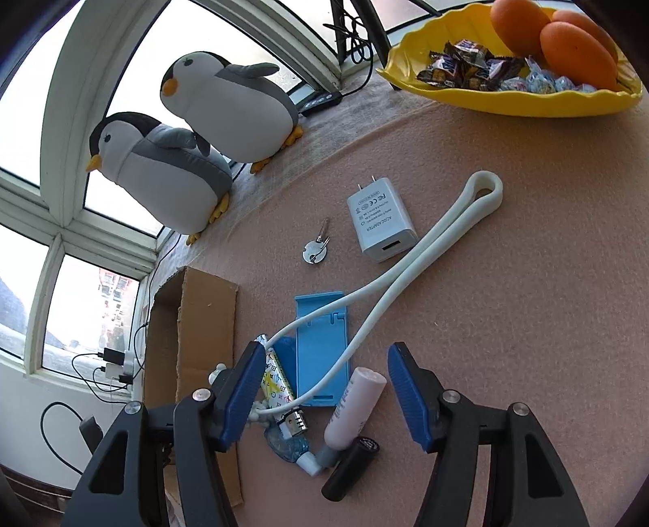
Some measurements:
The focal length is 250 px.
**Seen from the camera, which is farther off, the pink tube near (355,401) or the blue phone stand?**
blue phone stand

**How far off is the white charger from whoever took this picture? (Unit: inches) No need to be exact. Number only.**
6

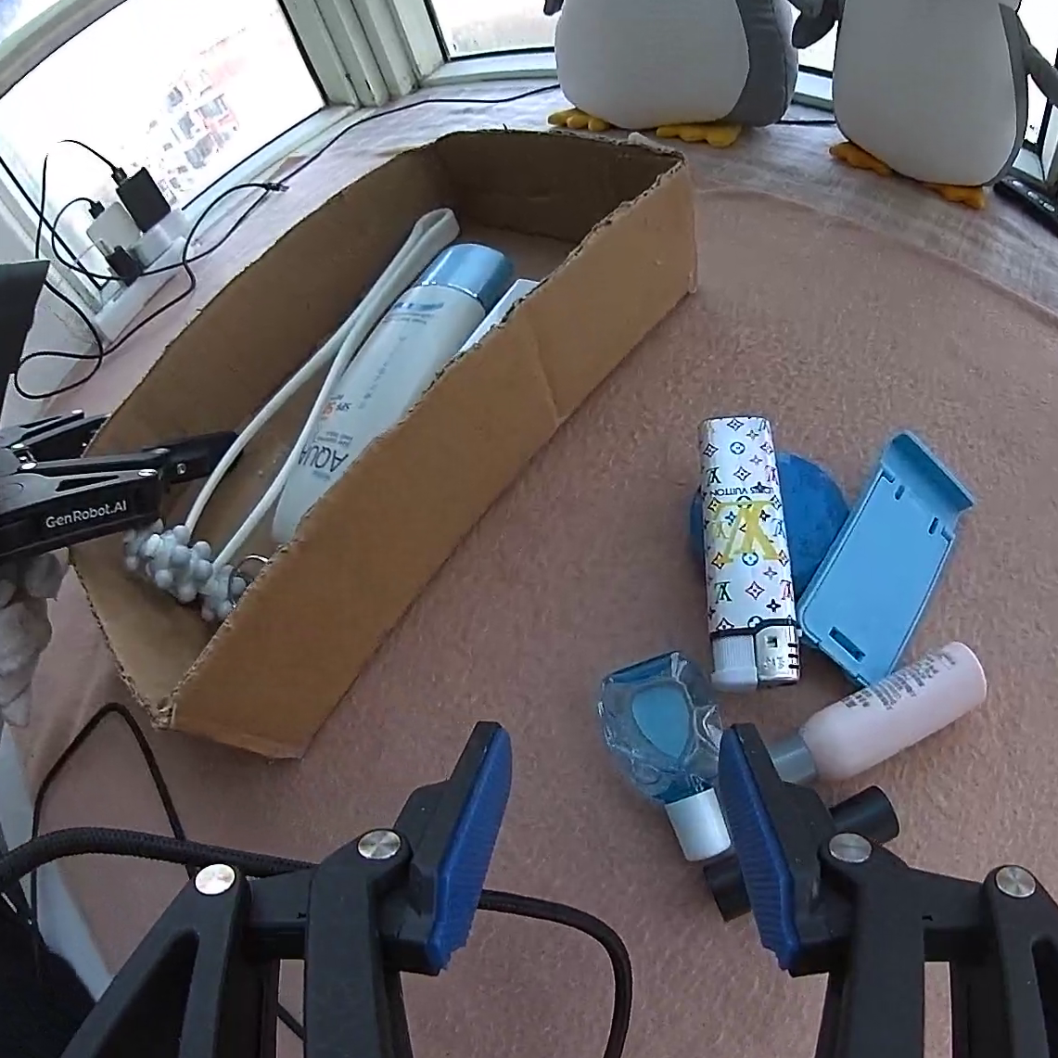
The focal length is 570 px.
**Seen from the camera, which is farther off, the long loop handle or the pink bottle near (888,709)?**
long loop handle

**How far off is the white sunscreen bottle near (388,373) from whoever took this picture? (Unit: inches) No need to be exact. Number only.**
7

